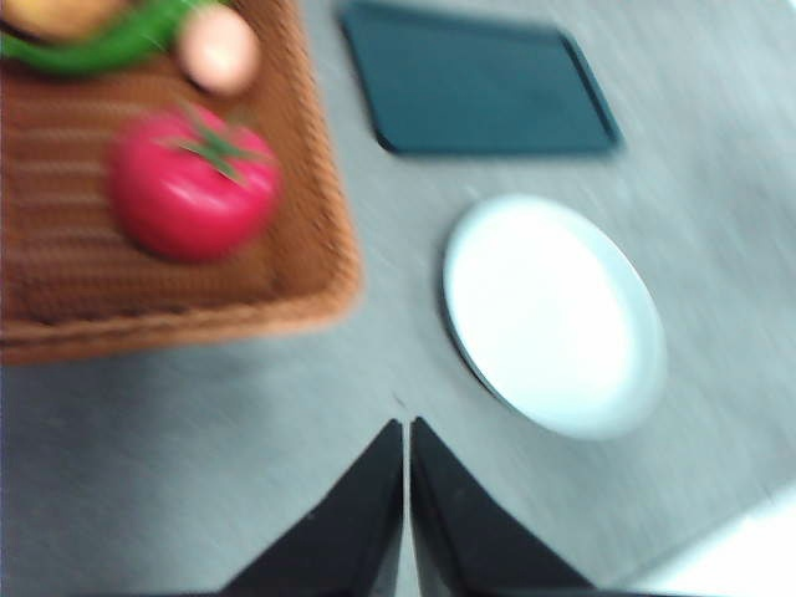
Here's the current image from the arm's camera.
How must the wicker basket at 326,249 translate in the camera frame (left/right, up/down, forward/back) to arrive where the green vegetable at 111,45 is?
5.1 inches to the left / 4.8 inches up / 0.9 inches forward.
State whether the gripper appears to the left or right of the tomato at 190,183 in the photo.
Right.
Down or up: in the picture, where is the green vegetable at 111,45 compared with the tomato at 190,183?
Up.
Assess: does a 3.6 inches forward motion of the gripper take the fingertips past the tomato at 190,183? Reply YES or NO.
NO.
